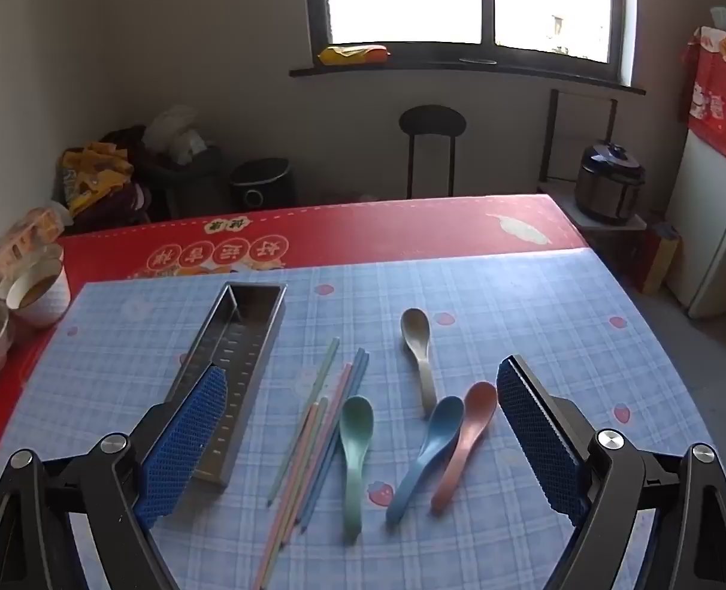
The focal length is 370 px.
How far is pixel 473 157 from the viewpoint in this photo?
139.2 centimetres

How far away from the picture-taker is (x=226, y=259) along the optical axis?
62.7 cm

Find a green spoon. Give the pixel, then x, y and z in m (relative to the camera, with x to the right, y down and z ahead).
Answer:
(356, 446), at (-0.007, 0.155, 0.358)

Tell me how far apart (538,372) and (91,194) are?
1140 millimetres

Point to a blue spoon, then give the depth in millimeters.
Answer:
[427, 452], 344 millimeters

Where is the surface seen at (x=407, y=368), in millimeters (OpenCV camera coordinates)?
(53, 89, 439)

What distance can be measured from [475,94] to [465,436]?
4.276 feet

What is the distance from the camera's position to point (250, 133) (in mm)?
1282

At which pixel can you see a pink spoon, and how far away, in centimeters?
(466, 439), 34.6 centimeters

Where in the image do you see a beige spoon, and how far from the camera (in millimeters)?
(420, 357), 429 millimeters

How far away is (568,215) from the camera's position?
4.100ft

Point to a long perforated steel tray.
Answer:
(229, 368)

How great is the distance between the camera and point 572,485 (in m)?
0.066

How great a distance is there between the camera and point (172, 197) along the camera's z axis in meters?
1.198

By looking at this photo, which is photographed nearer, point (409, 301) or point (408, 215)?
point (409, 301)

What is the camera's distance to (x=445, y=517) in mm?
300

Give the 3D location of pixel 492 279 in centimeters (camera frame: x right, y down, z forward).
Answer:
(19.9, -2.2, 54.9)

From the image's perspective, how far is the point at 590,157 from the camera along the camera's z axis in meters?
1.127

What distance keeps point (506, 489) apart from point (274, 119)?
1359mm

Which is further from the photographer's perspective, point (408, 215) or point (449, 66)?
point (449, 66)

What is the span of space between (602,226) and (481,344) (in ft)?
3.578

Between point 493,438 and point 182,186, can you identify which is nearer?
point 493,438
